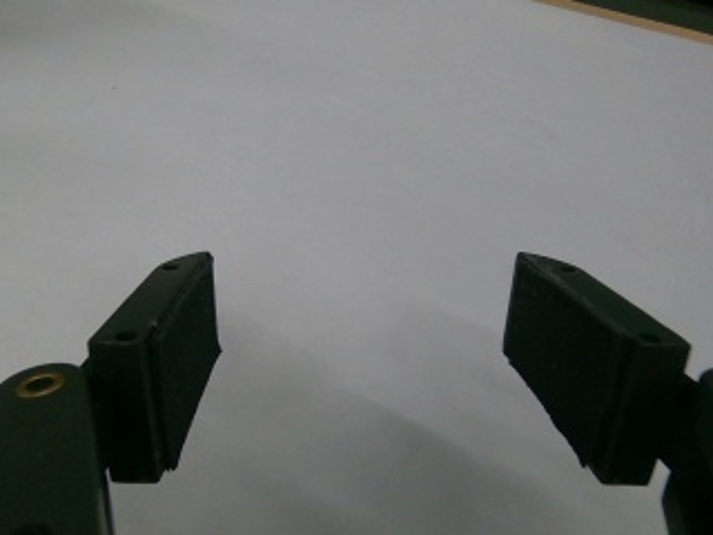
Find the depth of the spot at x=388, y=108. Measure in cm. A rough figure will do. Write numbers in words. twenty-one centimetres
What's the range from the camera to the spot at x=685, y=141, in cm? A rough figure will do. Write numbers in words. twenty-three centimetres
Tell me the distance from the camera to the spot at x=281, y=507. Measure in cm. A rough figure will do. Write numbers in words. ten centimetres
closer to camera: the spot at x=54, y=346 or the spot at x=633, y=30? the spot at x=54, y=346
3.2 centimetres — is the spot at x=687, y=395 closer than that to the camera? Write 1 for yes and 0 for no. 0
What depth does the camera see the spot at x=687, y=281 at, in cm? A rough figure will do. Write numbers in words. seventeen centimetres
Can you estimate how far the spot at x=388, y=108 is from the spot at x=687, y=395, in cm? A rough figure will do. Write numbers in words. seventeen centimetres
